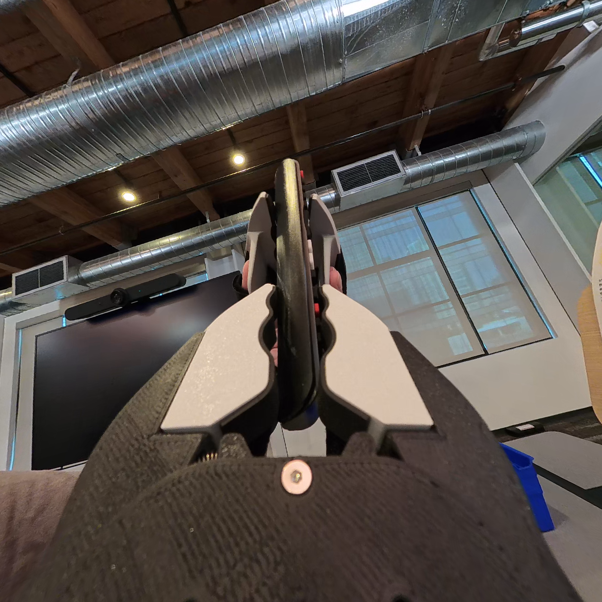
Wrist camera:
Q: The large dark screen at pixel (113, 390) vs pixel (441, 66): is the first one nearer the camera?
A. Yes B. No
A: A. Yes
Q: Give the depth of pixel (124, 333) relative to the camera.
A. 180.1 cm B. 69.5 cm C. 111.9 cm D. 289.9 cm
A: A. 180.1 cm
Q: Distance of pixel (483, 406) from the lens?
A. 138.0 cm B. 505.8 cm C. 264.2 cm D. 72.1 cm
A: C. 264.2 cm
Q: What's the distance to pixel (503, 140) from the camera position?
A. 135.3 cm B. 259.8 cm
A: B. 259.8 cm
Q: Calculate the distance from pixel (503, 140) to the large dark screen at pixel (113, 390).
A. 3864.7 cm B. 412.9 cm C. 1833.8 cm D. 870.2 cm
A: B. 412.9 cm
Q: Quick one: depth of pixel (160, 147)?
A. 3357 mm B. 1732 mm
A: B. 1732 mm
